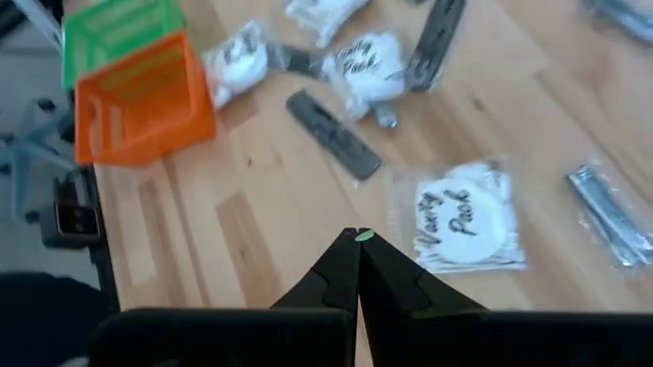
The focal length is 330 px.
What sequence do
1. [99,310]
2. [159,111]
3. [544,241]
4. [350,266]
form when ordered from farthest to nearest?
[159,111], [99,310], [544,241], [350,266]

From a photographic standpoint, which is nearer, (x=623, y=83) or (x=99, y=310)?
(x=623, y=83)

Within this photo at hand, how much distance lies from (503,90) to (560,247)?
0.470ft

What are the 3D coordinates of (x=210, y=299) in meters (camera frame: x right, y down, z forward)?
(-0.115, 0.113, 0.327)

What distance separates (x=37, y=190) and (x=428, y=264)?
195.4 cm

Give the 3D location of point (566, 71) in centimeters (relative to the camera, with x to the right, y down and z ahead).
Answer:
(21.0, -9.9, 28.8)

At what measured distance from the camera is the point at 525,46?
0.303m

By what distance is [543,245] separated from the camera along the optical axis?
258 millimetres

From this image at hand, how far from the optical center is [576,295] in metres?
0.244

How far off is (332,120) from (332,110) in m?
0.012

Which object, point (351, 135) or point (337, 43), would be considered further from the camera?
point (337, 43)

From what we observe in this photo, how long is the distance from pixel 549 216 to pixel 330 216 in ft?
0.598

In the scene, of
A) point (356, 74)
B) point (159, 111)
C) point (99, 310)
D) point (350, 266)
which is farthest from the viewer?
point (159, 111)

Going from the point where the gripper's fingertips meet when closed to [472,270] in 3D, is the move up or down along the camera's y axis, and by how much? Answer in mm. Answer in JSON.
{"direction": "down", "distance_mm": 50}

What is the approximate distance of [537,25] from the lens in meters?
0.305

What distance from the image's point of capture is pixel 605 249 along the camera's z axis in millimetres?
246

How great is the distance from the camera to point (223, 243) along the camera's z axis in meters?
0.340

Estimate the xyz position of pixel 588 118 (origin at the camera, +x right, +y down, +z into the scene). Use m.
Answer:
(0.217, -0.055, 0.273)

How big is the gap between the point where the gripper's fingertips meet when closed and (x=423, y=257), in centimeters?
17.8

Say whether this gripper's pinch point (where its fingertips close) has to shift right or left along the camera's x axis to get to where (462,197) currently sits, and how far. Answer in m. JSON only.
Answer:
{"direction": "right", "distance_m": 0.096}

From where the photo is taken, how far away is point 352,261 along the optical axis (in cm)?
7.9

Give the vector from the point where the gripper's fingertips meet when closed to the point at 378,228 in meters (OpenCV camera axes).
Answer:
(0.035, 0.021, 0.190)

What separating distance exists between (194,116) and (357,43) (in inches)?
7.05

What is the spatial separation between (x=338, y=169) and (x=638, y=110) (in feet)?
0.822

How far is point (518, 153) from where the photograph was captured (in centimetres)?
28.1

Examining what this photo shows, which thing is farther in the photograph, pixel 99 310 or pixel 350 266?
pixel 99 310

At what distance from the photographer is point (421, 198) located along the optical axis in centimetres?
27.5
